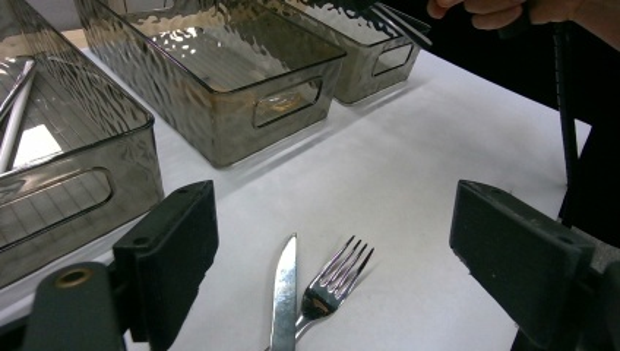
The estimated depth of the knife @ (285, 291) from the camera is 208mm.
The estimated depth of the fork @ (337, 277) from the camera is 222mm.
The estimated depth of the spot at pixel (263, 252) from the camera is 226mm.
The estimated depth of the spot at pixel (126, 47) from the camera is 291mm.
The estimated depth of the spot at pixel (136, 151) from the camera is 188mm.
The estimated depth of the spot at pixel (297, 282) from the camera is 215mm.
